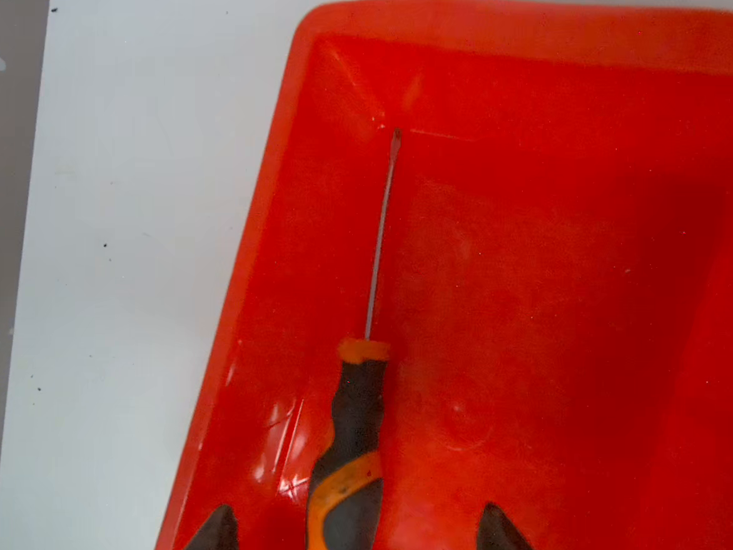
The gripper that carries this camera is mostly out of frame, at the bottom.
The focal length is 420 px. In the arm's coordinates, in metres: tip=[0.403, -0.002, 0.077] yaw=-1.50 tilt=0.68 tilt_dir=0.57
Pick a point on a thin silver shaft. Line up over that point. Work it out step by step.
Thin silver shaft: pixel (394, 146)
Spot straight below the gripper: (413, 452)
Gap right in the picture ≈ -0.003 m
Gap up in the picture ≈ 0.107 m
Picture right, in the arm's axes = (cos(yaw), sin(yaw)) = (cos(-1.50), sin(-1.50)) = (0.071, -0.997)
Picture up, in the arm's axes = (-sin(yaw), cos(yaw)) = (0.997, 0.071)
Move = gap right × picture right + gap up × picture up = -0.003 × (0.071, -0.997) + 0.107 × (0.997, 0.071) = (0.106, 0.011) m
Target = tip + move = (0.403, -0.002) + (0.106, 0.011) = (0.509, 0.009) m
Distance to move = √(0.106² + 0.011²) = 0.107 m
Lined up before moving (within 0.02 m)? 0.107 ≥ 0.02, so no
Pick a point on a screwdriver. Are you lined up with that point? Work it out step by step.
Screwdriver: pixel (344, 477)
Spot straight below the gripper: (413, 452)
Gap right in the picture ≈ -0.018 m
Gap up in the picture ≈ -0.004 m
Picture right, in the arm's axes = (cos(yaw), sin(yaw)) = (cos(-1.50), sin(-1.50)) = (0.071, -0.997)
Picture up, in the arm's axes = (-sin(yaw), cos(yaw)) = (0.997, 0.071)
Move = gap right × picture right + gap up × picture up = -0.018 × (0.071, -0.997) + (-0.004) × (0.997, 0.071) = (-0.005, 0.018) m
Target = tip + move = (0.403, -0.002) + (-0.005, 0.018) = (0.398, 0.016) m
Distance to move = √((-0.005)² + 0.018²) = 0.019 m
Lined up (within 0.02 m)? 0.019 < 0.02, so yes
